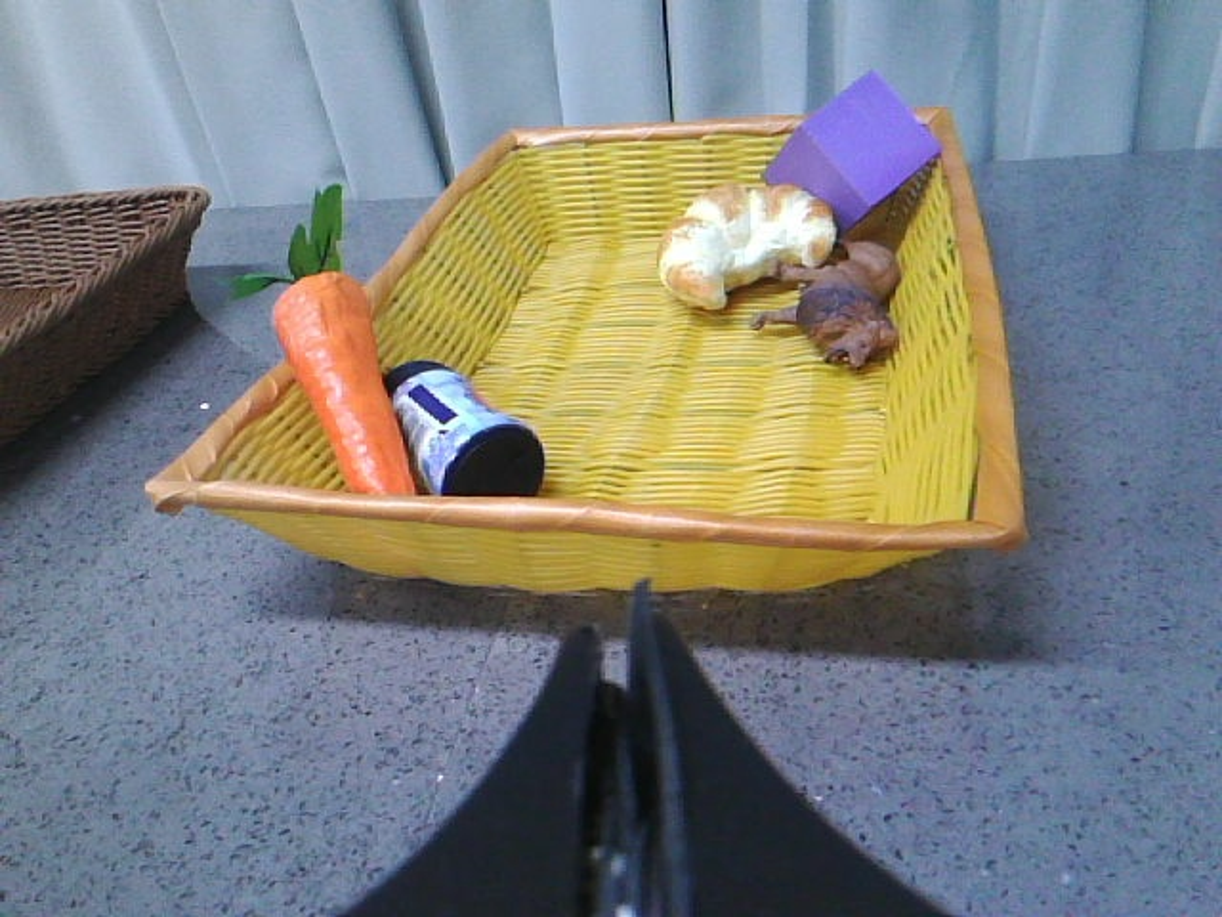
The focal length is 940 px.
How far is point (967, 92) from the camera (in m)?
0.686
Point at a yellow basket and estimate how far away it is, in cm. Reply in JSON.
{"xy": [575, 520], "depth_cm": 29.2}
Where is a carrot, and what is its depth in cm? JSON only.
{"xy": [346, 381], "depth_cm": 37.7}
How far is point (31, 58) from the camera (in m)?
0.798
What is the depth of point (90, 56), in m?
0.787
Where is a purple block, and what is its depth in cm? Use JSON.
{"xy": [863, 144], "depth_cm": 50.4}
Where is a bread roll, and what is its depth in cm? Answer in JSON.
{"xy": [745, 239], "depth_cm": 51.1}
